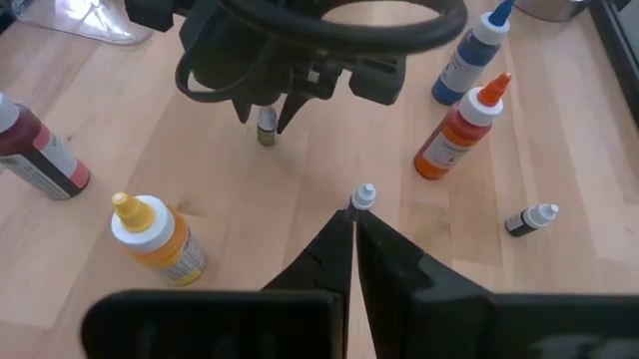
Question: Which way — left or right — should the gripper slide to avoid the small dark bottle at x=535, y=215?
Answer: left

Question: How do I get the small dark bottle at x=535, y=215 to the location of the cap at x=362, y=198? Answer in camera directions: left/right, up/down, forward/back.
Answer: left 14.7 cm, up 1.6 cm and back 1.8 cm

